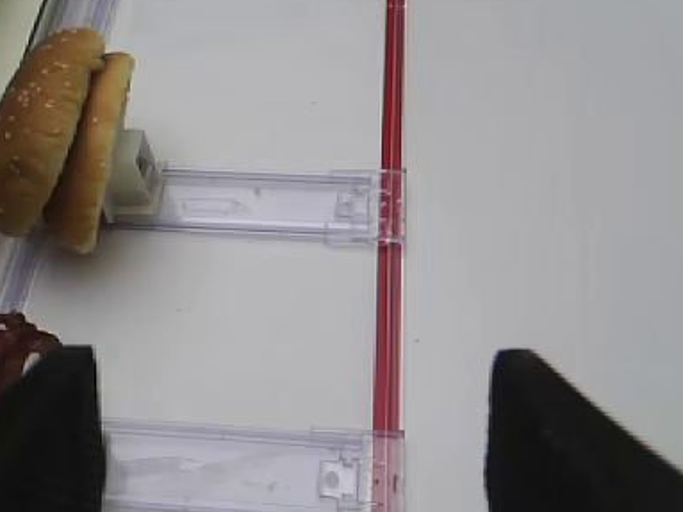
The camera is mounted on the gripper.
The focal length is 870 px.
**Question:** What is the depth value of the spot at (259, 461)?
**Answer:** 30.9 centimetres.

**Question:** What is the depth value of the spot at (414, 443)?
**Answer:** 31.1 centimetres.

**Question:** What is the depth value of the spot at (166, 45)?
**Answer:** 41.5 centimetres.

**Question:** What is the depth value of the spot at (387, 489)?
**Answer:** 30.3 centimetres.

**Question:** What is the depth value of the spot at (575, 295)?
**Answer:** 34.1 centimetres.

